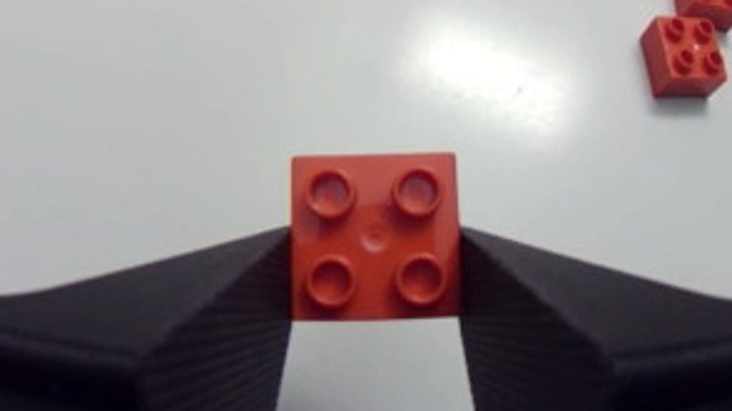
The distance from the camera to the small red brick at [377, 232] is 10cm.
Between the surface at [344, 384] and the surface at [359, 265], the one that lies farther from the camera is the surface at [344, 384].
The surface at [170, 165] has a depth from the camera of 21cm.
The straight-line distance between the surface at [680, 257] and the small red brick at [377, 232] is 16cm.
As for the surface at [466, 242] and the surface at [680, 257], the farther away is the surface at [680, 257].
